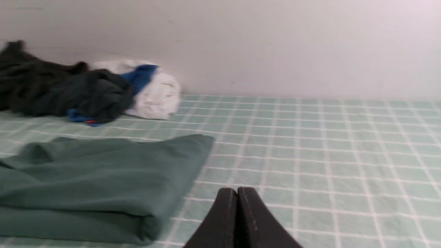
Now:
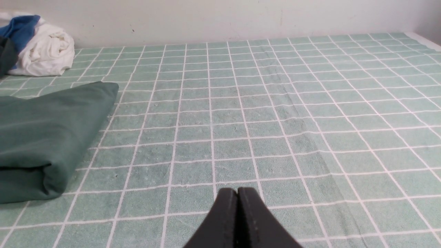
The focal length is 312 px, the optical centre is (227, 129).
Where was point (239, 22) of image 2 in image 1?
[333, 81]
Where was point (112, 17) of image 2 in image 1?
[214, 70]
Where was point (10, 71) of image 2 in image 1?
[126, 111]
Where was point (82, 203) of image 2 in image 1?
out of view
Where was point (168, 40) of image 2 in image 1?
[261, 92]
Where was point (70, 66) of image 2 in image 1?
[174, 111]
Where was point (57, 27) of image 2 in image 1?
[170, 76]
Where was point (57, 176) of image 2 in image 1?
[154, 226]
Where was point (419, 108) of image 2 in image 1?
out of view
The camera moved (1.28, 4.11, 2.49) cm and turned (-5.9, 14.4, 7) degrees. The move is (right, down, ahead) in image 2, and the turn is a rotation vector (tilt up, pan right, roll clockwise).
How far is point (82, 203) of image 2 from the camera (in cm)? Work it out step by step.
Same point in image 1: out of view, so can't triangulate
Depth by eye ~ 32.0 cm
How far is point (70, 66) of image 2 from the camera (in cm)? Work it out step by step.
Same point in image 1: (174, 111)
Lens distortion: small
With the camera's turn undone = (174, 111) rotated by (5.9, -14.4, -7) degrees = (83, 88)
Parallax in y = 88 - 66 = 22 px
Pixels from centre = 88 - 129 = -41 px
Depth = (focal length * move down - pixels from centre * move ahead) / parallax = (312 * 4.11 - (-41) * 2.49) / 22 = (1282.32 - (-102.09)) / 22 = 1384.41 / 22 = 62.9 cm
